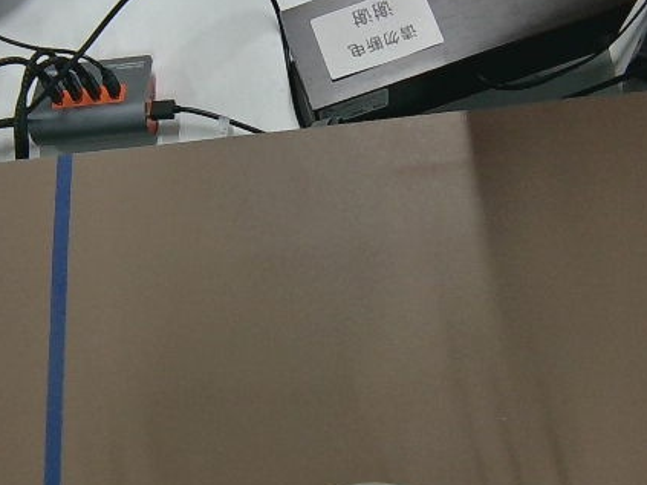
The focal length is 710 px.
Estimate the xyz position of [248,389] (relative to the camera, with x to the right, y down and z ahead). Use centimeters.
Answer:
(-4.2, 8.2, 39.9)

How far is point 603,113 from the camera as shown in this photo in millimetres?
413

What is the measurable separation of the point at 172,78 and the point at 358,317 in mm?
274

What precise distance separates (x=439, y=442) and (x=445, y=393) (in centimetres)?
2.6

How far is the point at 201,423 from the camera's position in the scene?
0.397 meters

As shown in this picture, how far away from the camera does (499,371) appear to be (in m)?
0.388

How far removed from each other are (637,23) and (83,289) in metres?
0.434

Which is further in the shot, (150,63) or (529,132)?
(150,63)

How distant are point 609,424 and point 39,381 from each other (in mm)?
318

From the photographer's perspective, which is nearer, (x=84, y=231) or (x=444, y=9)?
(x=84, y=231)

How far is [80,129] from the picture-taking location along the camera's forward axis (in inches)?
20.62

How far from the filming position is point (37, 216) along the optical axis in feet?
1.425

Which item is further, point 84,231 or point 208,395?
point 84,231

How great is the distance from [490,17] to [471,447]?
27.6cm

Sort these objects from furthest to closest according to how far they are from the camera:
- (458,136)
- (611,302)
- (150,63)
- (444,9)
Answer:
(150,63) > (444,9) > (458,136) > (611,302)

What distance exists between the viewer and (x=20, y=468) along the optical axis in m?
0.401

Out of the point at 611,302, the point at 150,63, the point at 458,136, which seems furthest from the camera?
the point at 150,63

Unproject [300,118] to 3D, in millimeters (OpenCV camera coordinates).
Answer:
(-18, -95, 538)

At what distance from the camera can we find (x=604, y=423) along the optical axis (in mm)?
377

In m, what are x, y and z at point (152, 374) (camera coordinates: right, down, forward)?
(-0.099, 0.076, 0.406)

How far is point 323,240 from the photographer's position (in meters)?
0.413

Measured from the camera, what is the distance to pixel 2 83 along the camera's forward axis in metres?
0.572

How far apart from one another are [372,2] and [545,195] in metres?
0.183
